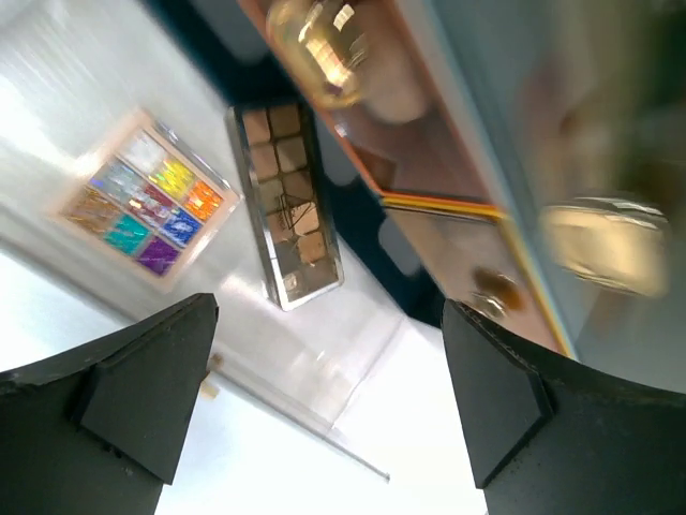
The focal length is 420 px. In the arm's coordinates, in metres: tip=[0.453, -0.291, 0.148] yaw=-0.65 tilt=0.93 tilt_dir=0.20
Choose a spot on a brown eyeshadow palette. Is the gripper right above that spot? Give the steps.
Brown eyeshadow palette: at (272, 136)
Going straight down, the gripper lands at: (184, 248)
Gap right in the image ≈ 0.054 m
Gap up in the image ≈ 0.065 m
Image right, in the arm's axes = (cos(yaw), sin(yaw)) = (cos(-0.65), sin(-0.65)) = (0.796, -0.605)
Image up, in the arm's axes = (-sin(yaw), cos(yaw)) = (0.605, 0.796)
Move = gap right × image right + gap up × image up = 0.054 × (0.796, -0.605) + 0.065 × (0.605, 0.796) = (0.082, 0.019) m
Goal = tip + move = (0.453, -0.291) + (0.082, 0.019) = (0.535, -0.272) m
Distance to move = √(0.082² + 0.019²) = 0.084 m
Lined up (within 0.02 m)? 0.084 ≥ 0.02, so no
